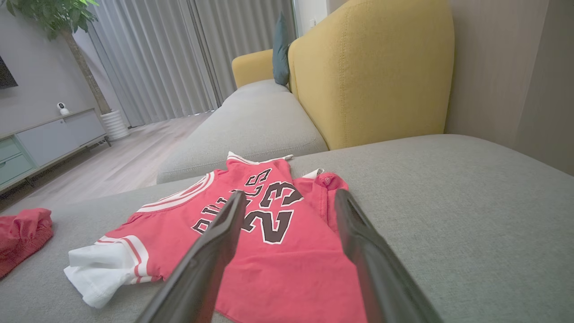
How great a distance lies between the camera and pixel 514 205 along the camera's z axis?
249mm

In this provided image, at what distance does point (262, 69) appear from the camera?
2.61 m

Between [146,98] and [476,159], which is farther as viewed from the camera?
[146,98]

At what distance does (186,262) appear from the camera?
70 millimetres

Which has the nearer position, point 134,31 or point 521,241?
point 521,241

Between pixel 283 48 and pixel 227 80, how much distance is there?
2099 mm

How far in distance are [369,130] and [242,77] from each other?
250.5 cm

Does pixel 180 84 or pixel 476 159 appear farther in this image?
pixel 180 84

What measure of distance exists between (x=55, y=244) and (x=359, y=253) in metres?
0.49

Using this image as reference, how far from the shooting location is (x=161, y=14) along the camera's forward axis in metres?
3.03

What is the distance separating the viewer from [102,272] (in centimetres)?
24.6

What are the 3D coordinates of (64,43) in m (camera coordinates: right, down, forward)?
(-2.833, -1.734, 2.633)

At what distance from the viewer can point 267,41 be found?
3263 mm

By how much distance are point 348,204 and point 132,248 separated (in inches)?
11.65

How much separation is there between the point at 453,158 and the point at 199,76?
381.4 centimetres

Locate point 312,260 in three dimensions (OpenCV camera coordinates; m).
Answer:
(0.023, 0.074, 0.201)

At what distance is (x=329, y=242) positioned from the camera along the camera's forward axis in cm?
21.2

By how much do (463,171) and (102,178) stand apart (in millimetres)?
2260

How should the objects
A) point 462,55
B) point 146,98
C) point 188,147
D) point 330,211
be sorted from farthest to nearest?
point 146,98, point 188,147, point 462,55, point 330,211

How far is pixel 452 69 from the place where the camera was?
52.7 centimetres

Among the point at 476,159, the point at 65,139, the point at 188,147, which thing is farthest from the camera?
the point at 65,139

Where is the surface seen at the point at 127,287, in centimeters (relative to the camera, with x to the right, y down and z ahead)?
(-18.1, 12.3, 24.4)

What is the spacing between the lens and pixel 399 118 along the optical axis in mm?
569
